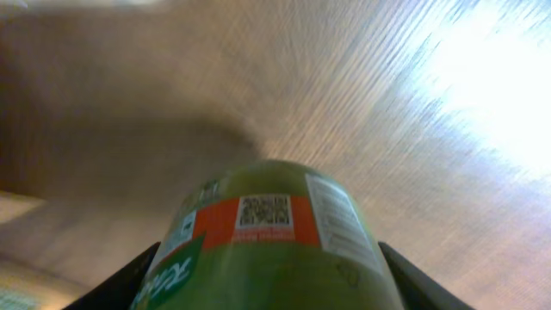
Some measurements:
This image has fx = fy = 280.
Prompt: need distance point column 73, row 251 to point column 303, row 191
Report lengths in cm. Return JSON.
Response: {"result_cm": 15.2}

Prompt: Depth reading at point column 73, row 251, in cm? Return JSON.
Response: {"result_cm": 15.7}

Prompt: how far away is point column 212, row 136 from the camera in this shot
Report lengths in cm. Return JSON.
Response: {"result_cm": 12.7}

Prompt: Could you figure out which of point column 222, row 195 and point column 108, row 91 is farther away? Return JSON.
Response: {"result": "point column 108, row 91"}

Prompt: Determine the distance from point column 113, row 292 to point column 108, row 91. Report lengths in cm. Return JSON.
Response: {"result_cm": 8.5}

